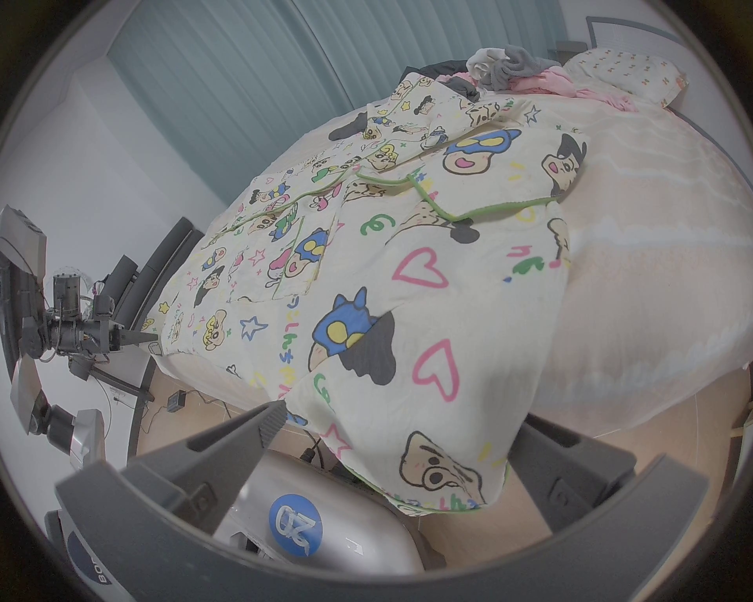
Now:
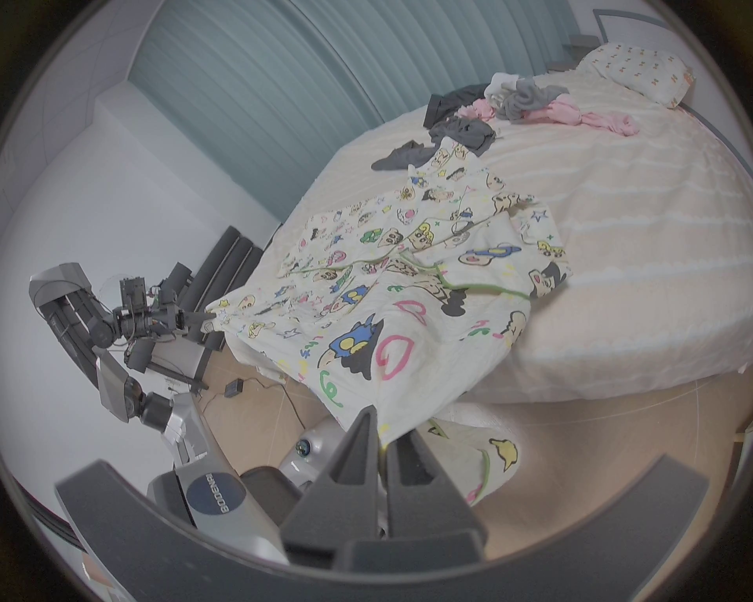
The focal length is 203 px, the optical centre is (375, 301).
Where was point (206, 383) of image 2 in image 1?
[152, 394]
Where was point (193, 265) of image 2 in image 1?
[140, 260]
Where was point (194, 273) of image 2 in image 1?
[140, 268]
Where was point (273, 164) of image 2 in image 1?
[234, 151]
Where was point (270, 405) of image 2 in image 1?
[212, 423]
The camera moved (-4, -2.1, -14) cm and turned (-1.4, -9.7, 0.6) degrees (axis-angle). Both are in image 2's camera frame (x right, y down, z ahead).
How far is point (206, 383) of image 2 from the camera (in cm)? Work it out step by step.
Match in image 1: (152, 394)
Lens distortion: too large to triangulate
Estimated depth ≈ 150.9 cm
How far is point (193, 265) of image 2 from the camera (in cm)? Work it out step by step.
Match in image 1: (140, 260)
Lens distortion: too large to triangulate
Estimated depth ≈ 151.7 cm
